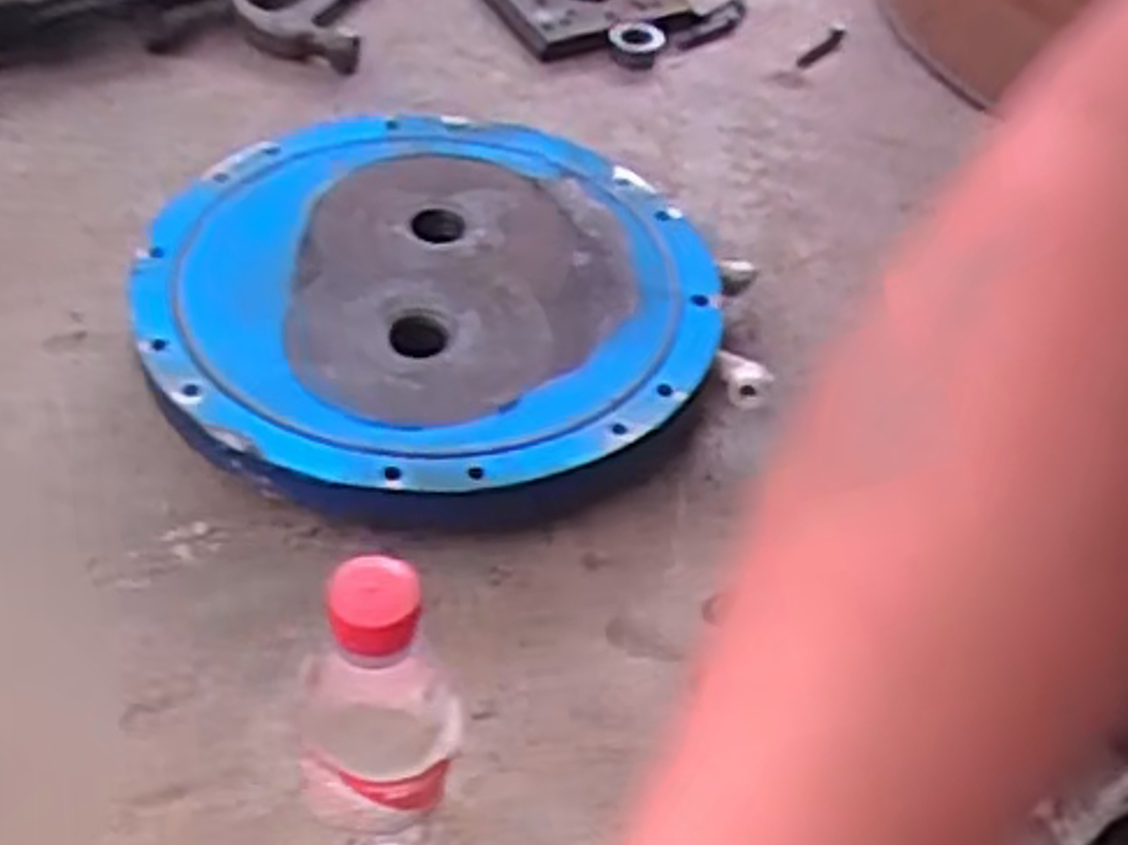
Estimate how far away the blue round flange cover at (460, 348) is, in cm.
87.6
